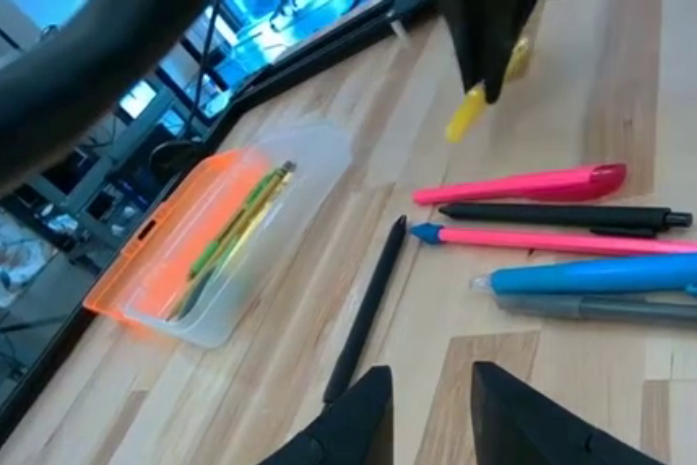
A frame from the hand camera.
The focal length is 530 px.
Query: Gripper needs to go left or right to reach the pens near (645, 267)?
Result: Right
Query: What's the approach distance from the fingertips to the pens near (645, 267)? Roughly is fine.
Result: 10 centimetres
